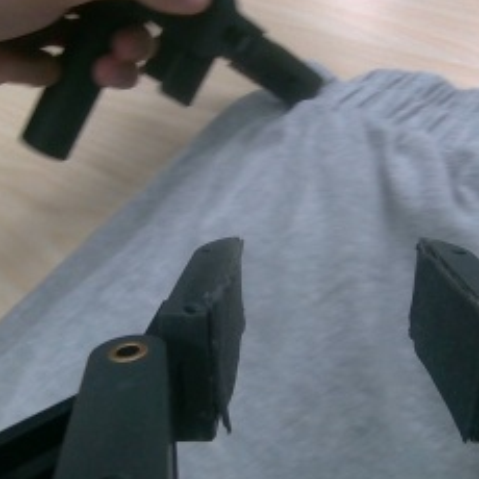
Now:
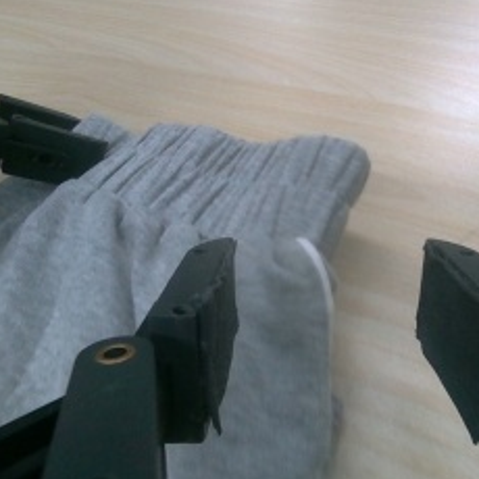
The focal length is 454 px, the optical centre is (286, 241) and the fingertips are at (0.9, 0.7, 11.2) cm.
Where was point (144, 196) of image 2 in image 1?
[384, 113]
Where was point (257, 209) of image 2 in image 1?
out of view
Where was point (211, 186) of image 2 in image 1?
[435, 113]
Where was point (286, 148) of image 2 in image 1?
out of view
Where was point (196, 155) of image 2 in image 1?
[423, 90]
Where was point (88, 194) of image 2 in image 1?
[335, 107]
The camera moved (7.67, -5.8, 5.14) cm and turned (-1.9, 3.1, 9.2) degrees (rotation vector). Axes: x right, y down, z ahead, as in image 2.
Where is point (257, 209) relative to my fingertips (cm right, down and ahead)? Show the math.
Match in image 1: out of view, so can't triangulate
Depth by eye ≈ 16.4 cm
Right of the camera = (x - centre x) × depth / focal length = (257 - 286) × 16.4 / 454 = -1.0 cm
Down from the camera = (y - centre y) × depth / focal length = (209 - 241) × 16.4 / 454 = -1.2 cm
From the fingertips = (right, down, depth) - fingertips = (-1.0, -1.2, 16.4) - (0.9, 0.7, 11.2) = (-1.9, -1.9, 5.2) cm
Would closing now pinch that exact spot? no
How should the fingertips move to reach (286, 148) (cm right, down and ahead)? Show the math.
Match in image 1: out of view, so can't triangulate
Depth by eye ≈ 17.7 cm
Right of the camera = (x - centre x) × depth / focal length = (286 - 286) × 17.7 / 454 = 0.0 cm
Down from the camera = (y - centre y) × depth / focal length = (148 - 241) × 17.7 / 454 = -3.6 cm
From the fingertips = (right, down, depth) - fingertips = (0.0, -3.6, 17.7) - (0.9, 0.7, 11.2) = (-0.9, -4.3, 6.5) cm
Would closing now pinch that exact spot? no
